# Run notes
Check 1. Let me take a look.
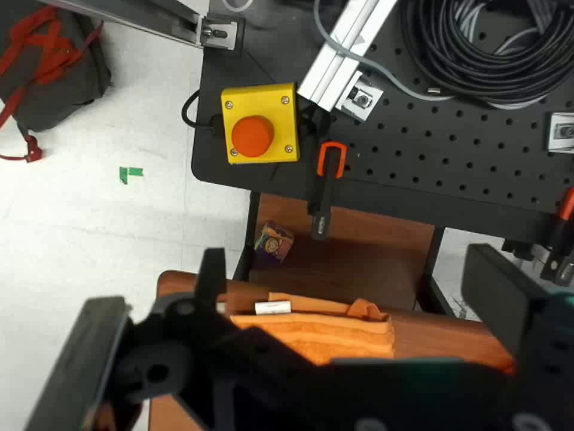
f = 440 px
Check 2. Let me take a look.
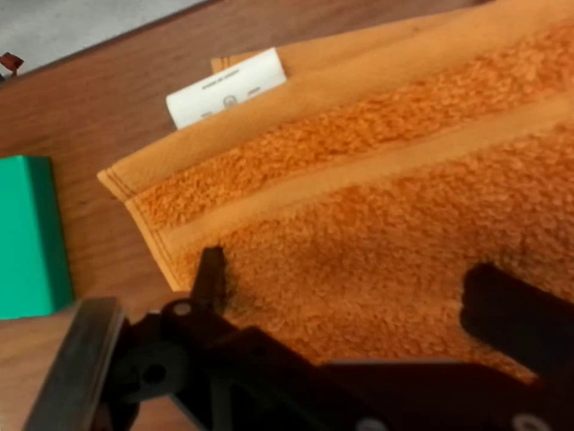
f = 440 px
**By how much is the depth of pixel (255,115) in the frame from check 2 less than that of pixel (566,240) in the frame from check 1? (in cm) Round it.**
34 cm

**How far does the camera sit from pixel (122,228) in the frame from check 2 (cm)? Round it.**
17 cm

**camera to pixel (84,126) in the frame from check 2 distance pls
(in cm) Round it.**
17 cm

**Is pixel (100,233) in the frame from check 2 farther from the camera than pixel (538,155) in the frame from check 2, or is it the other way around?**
pixel (100,233) in the frame from check 2

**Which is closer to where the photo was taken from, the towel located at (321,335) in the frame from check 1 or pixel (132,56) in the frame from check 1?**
the towel located at (321,335) in the frame from check 1

